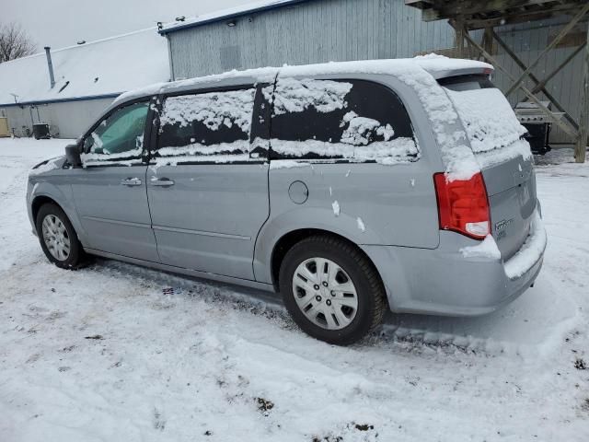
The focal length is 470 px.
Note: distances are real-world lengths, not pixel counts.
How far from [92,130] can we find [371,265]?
297 centimetres

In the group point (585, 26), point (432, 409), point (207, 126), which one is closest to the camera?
point (432, 409)

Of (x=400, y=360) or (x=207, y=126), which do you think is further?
(x=207, y=126)

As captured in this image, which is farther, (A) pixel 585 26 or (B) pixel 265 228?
(A) pixel 585 26

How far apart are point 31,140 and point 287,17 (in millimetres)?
21042

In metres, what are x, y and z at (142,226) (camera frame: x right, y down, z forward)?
(-1.29, 0.05, 3.95)

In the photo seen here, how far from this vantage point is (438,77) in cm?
271

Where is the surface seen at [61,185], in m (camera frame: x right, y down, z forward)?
(-2.30, -0.35, 4.58)

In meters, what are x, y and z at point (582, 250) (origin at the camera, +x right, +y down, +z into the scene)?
(2.82, 0.29, 4.57)

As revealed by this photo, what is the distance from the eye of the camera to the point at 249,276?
3410 millimetres

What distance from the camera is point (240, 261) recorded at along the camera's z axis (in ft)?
11.2

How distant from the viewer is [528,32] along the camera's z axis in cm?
1214

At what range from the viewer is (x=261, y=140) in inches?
125

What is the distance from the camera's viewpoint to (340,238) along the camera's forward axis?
2.93 m

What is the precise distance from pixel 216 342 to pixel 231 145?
1.38 meters

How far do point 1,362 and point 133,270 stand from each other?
1.78m

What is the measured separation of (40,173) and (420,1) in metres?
7.90

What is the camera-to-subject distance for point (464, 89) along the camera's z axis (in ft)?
9.39

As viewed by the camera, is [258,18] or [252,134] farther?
[258,18]

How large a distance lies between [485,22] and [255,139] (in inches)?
395

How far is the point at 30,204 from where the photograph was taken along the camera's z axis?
16.4 feet

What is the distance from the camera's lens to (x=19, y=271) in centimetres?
484

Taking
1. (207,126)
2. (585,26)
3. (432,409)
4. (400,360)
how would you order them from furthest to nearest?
(585,26)
(207,126)
(400,360)
(432,409)
